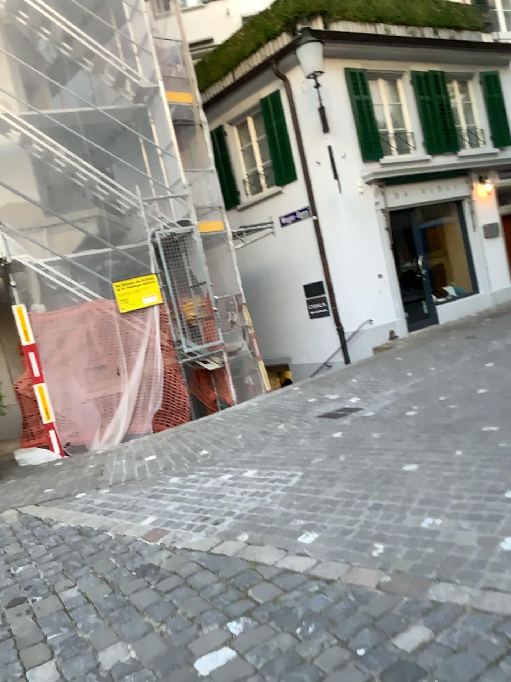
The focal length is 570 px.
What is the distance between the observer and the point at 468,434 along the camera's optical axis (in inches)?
170

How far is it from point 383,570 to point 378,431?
2303 millimetres

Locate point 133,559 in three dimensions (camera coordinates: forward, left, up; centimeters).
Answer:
(344, 74, -138)

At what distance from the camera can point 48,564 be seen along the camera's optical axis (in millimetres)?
3643

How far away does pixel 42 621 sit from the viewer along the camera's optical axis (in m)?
2.88

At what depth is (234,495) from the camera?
4.15m

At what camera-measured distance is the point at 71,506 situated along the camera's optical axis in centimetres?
482

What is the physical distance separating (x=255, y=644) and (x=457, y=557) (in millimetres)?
1017

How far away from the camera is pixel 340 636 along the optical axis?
225 centimetres

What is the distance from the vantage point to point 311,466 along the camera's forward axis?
14.5 ft

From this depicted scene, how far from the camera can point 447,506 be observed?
3.16 m

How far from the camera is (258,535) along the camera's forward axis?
337 cm

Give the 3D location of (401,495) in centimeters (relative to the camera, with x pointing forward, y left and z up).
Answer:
(345, -90, -99)

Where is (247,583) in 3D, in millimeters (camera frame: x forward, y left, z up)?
(2840, 34, -1255)

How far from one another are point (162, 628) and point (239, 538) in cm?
89
